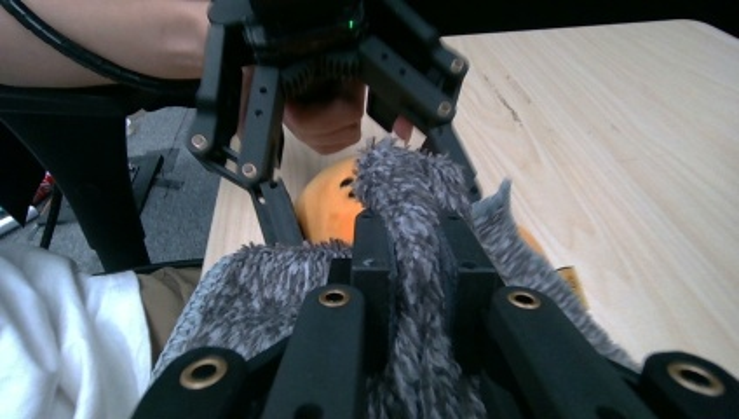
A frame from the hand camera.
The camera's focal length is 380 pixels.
- depth at the spot at pixel (459, 247): 80 millimeters
- the spot at pixel (6, 226) range from camera: 1090 millimeters
- farther object (the spot at pixel (708, 247) | the spot at pixel (25, 400)): The spot at pixel (708, 247)
- estimated 3D distance, the spot at pixel (528, 123) to the spot at pixel (708, 247): 163 millimeters
- true distance the spot at pixel (6, 226) to the spot at pixel (459, 247): 1473 millimeters
- the spot at pixel (461, 23) compared to the spot at pixel (258, 358), nearer: The spot at pixel (258, 358)
- the spot at pixel (528, 123) z distance from camera: 346 millimeters
- line length the spot at pixel (25, 400) to the spot at pixel (258, 358): 232 millimeters
